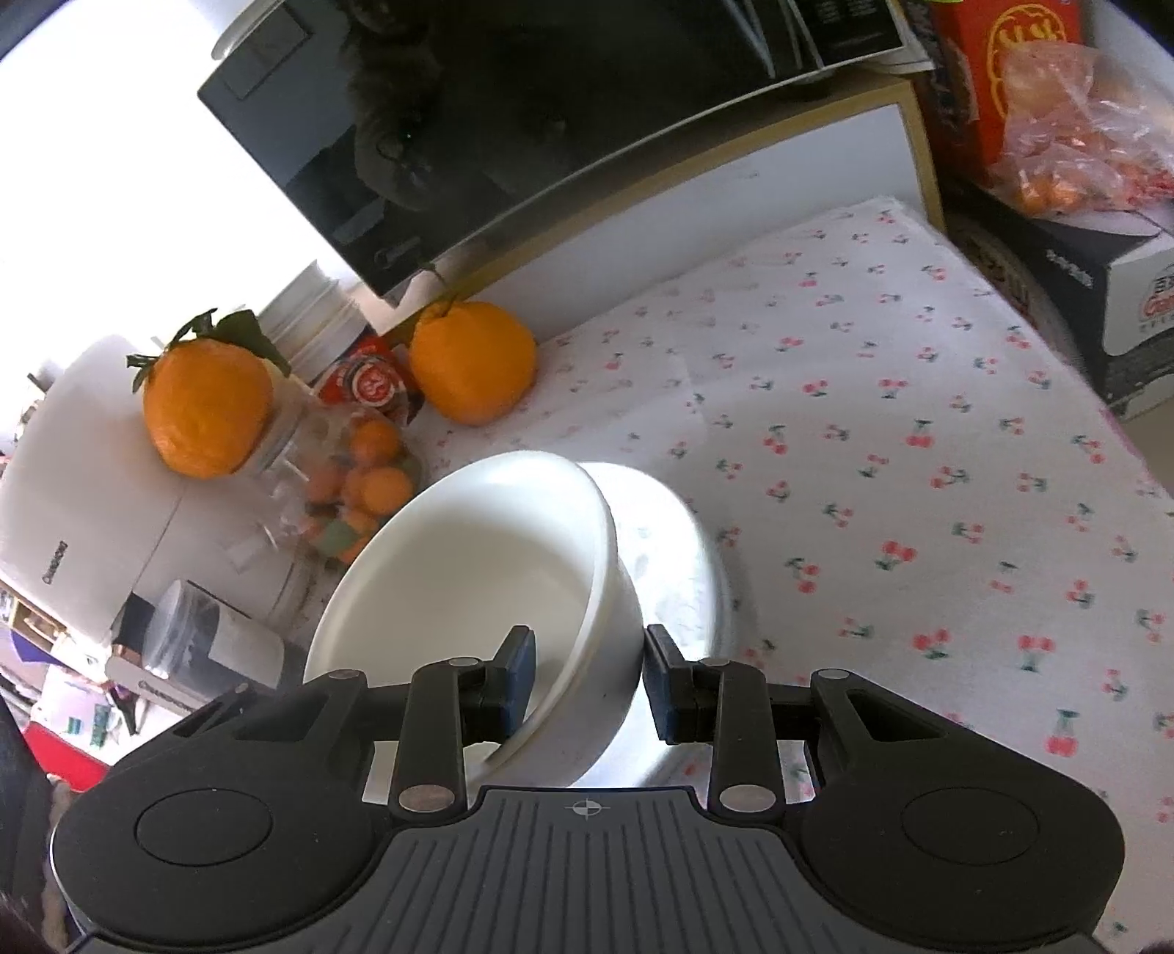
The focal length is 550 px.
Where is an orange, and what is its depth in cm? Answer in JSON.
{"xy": [475, 359], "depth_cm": 36.7}
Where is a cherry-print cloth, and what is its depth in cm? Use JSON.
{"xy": [927, 511], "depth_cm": 20.3}
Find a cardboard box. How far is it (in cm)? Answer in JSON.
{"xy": [955, 107], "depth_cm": 36.1}
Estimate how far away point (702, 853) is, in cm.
4.8
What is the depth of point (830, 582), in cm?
21.2
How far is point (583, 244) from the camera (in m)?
0.401
